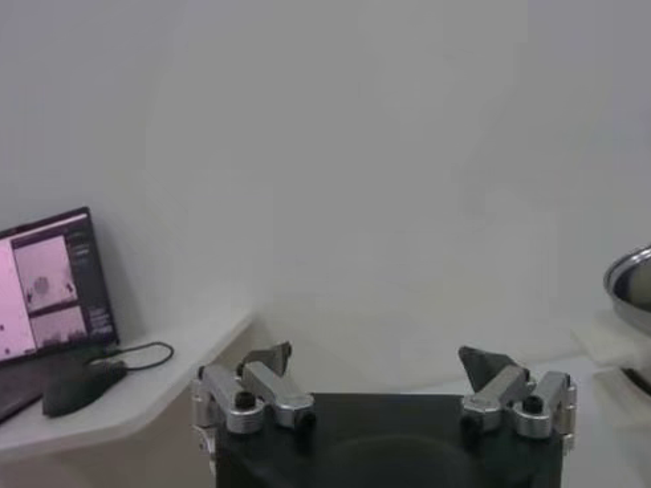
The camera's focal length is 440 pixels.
<question>depth of the surface at (515, 108)
Use millimeters.</question>
<answer>Around 639 millimetres</answer>
<question>Determine the distance from the surface at (410, 365) to the surface at (220, 146). Use millimeters.</question>
<answer>Around 490 millimetres</answer>
<question>The surface at (220, 146) vs the surface at (599, 200): is the first one farther from the camera? Yes or no?</question>
<answer>Yes</answer>
<question>which is nearer, the surface at (488, 88) or the surface at (182, 187)</question>
<answer>The surface at (488, 88)</answer>
<question>Estimate, in the real 3D scene, the distance from the surface at (488, 88) to the surface at (599, 200). Use millimeters.</question>
<answer>Around 243 millimetres</answer>
<question>Report the point-to-point distance between the surface at (44, 350) and the surface at (515, 108). Use millimeters.</question>
<answer>Around 914 millimetres</answer>
<question>How far into the scene is the surface at (410, 365), counting from the camera? Use millimeters.</question>
<answer>Around 733 millimetres</answer>
<question>Report the depth value at the surface at (44, 350). Use millimeters.</question>
<answer>Around 832 millimetres</answer>
